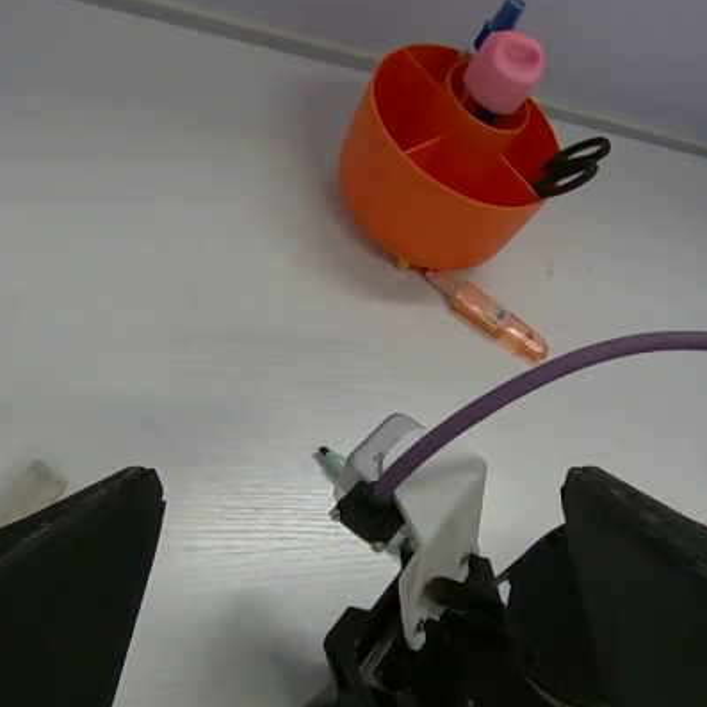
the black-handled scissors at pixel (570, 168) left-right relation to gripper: Right
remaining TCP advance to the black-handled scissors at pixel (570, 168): 0.338 m
